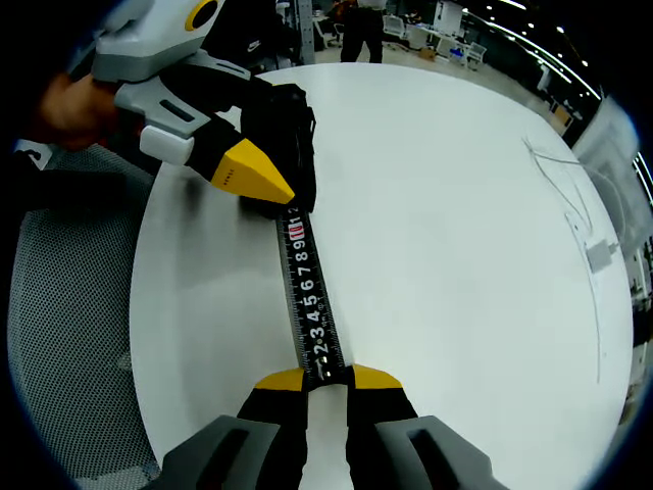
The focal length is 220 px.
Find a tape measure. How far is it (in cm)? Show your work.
Pixel: (311, 316)
Opposite edges: (289, 301), (325, 293)
Size in pixels = √((325 - 289)² + (301 - 293)²) = 37 px
Real size ≈ 2.1 cm
Distance = focal length × real size / size in pixels = 220 × 2.1 / 37 = 12.5 cm
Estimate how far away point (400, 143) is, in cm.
19.7
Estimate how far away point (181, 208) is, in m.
0.170
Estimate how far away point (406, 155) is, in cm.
19.0
